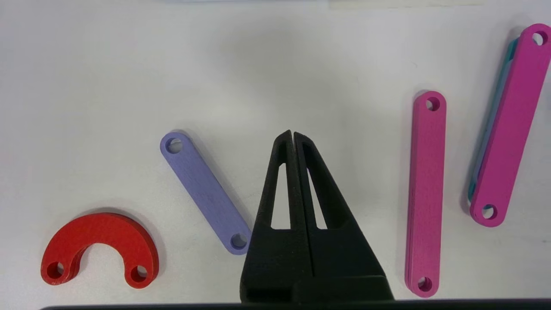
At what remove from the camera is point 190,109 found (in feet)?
0.597

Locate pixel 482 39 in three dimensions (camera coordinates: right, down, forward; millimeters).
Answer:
(141, -76, 185)

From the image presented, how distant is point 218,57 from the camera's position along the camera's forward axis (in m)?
0.184

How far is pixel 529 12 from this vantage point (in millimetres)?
186

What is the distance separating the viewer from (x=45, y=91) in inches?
7.20

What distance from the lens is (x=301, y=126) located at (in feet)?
0.595

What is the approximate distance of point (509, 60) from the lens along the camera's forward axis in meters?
0.179

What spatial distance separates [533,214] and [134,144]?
26.3 centimetres

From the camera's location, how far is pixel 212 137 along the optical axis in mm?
181

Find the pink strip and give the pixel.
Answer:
(426, 189)

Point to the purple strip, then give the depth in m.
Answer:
(204, 192), 0.170 m

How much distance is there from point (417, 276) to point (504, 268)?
0.060m

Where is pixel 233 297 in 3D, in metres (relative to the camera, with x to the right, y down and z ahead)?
(-0.025, 0.092, 0.175)

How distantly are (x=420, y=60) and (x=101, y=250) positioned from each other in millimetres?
242

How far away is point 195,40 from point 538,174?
0.795 feet

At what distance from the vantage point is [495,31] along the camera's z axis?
0.608 feet
